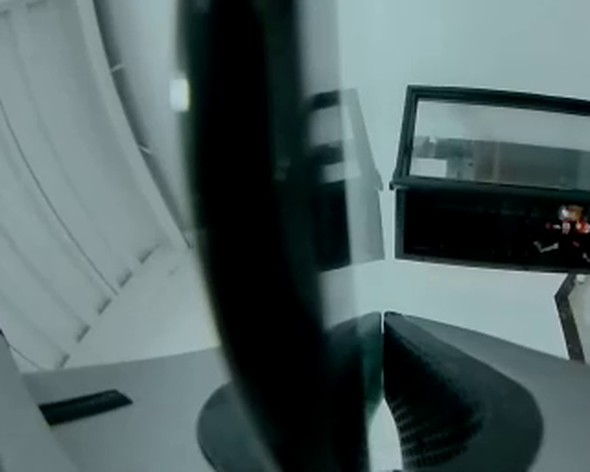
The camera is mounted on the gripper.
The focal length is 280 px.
Of the surface at (155, 122) and the shelf near (537, 231), nearest the camera position is the shelf near (537, 231).
Of the two, the surface at (437, 200) and the surface at (528, 83), the one nearest the camera is the surface at (528, 83).
The camera's distance to the surface at (541, 224) comes out to 0.87 m.
The depth at the surface at (504, 264) is 0.84 m.
The photo places the surface at (192, 330) at a depth of 1.85 m.
The surface at (554, 128) sits 0.70 m from the camera.
As the crow flies, the surface at (155, 122) to the shelf near (537, 231) is 2.16 m.
